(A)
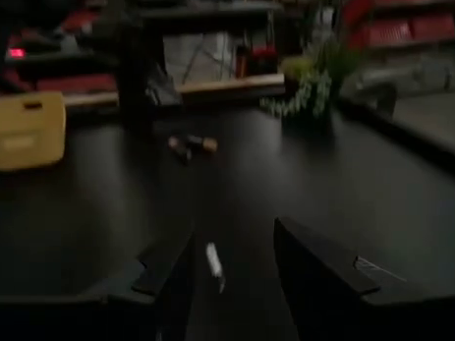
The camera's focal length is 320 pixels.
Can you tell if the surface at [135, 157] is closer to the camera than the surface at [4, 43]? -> No.
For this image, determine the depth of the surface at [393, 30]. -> Approximately 307.2 cm.
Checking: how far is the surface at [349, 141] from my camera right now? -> Approximately 47.3 cm.
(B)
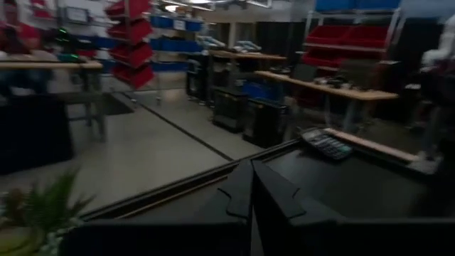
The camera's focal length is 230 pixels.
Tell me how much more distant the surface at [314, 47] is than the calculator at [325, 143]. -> Approximately 284.2 cm.
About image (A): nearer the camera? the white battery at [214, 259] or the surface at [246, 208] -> The white battery at [214, 259].
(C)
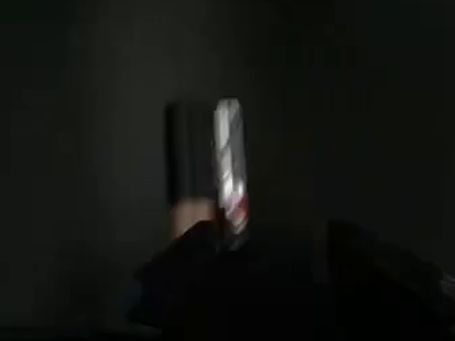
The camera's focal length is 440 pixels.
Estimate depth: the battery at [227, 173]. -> Approximately 12.9 cm.
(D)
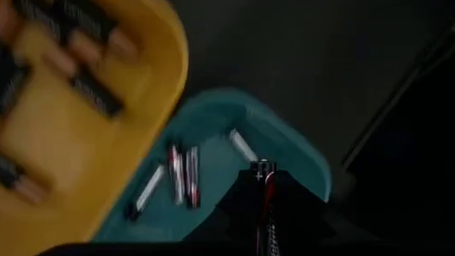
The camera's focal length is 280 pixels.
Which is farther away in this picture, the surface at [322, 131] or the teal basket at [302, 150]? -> The surface at [322, 131].
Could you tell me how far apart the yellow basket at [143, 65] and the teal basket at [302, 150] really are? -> Approximately 11.1 cm.
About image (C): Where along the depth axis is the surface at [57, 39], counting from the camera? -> Approximately 14.9 cm.
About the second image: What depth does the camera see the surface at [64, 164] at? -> Approximately 206.0 cm.
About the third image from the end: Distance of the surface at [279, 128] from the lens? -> Approximately 265.9 cm.
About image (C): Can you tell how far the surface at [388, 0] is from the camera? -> Approximately 15.6 cm.
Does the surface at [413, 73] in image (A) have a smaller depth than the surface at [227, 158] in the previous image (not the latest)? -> No.
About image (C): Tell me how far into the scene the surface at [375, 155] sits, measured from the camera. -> Approximately 14.4 cm.
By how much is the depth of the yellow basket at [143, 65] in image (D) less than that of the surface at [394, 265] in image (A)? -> 9.5 cm.
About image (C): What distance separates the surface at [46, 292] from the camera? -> Approximately 13.2 cm.
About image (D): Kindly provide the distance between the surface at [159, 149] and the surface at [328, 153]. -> Approximately 15.2 cm.
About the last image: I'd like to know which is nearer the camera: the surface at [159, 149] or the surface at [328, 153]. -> The surface at [159, 149].
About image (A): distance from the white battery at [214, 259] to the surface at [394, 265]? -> Approximately 14.7 cm.
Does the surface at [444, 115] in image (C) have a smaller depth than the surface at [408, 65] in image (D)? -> Yes.
